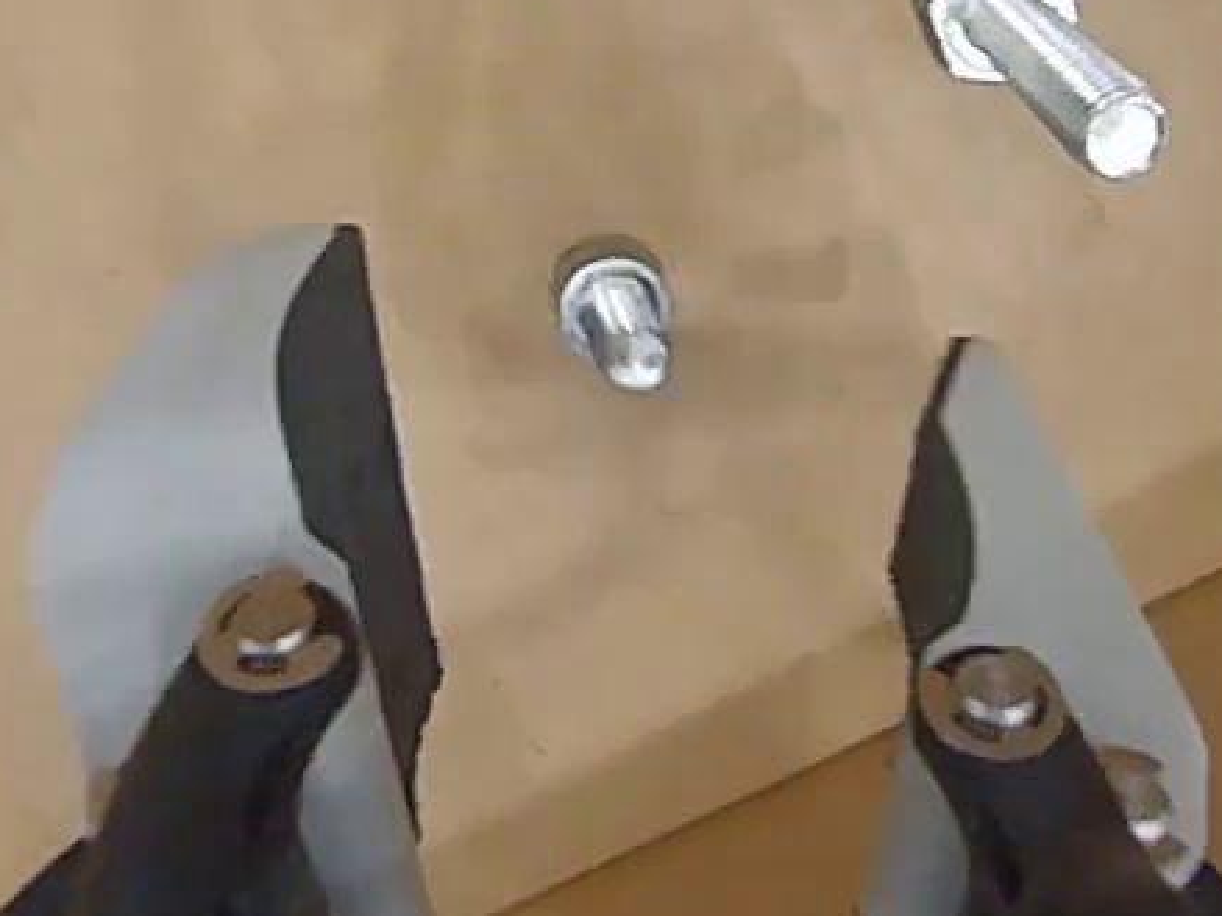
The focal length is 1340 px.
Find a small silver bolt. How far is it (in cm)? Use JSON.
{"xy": [613, 316], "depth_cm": 14.2}
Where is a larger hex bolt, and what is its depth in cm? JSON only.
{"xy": [1036, 59], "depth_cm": 11.5}
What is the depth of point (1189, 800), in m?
0.087
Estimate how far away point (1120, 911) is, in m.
0.076
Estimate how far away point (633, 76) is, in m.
0.137
